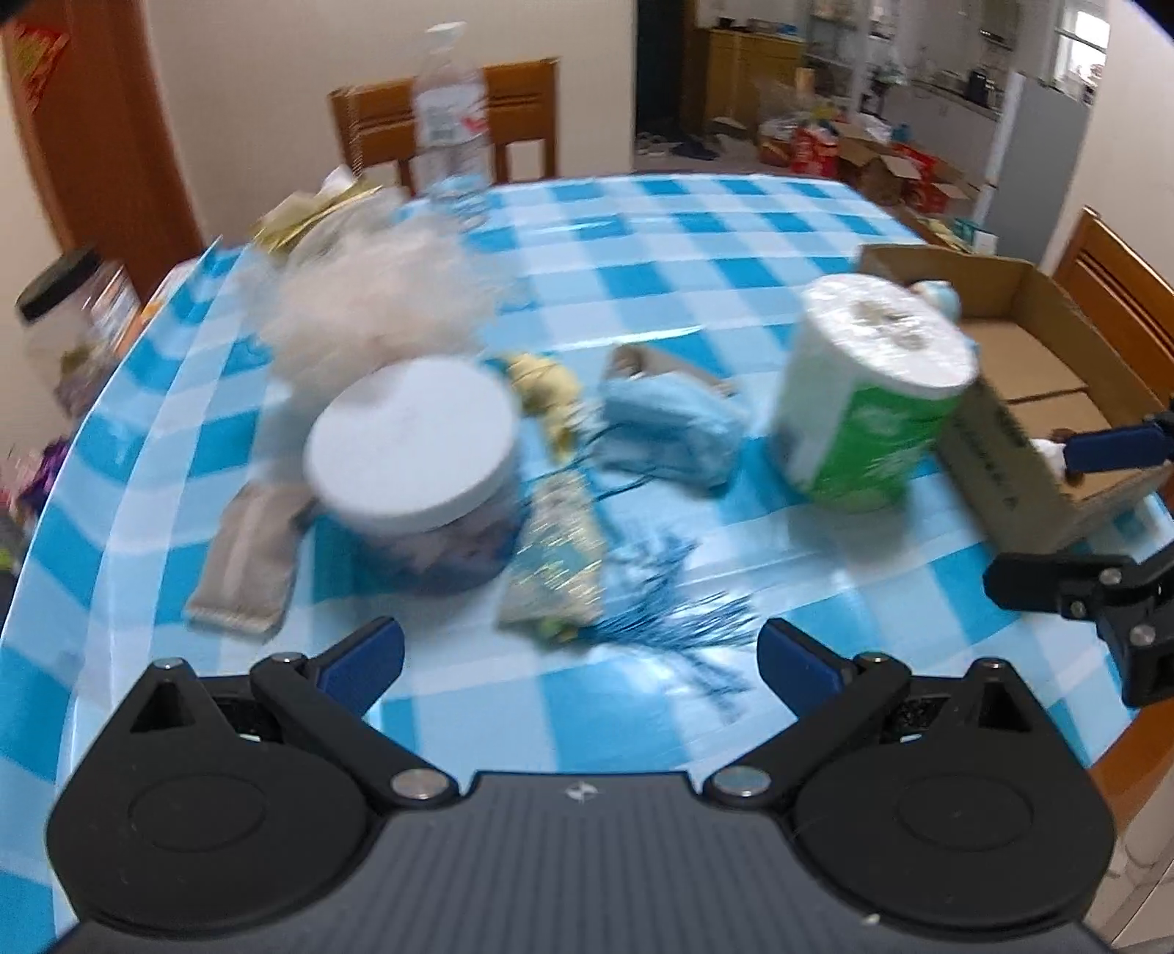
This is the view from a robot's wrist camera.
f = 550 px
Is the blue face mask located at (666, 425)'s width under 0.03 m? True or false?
False
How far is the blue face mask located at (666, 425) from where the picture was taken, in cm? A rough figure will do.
I'd say 29 cm.
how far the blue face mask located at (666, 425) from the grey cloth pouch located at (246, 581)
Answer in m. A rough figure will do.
0.23 m or so.
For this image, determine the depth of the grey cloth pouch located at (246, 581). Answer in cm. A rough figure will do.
It's 24 cm away.
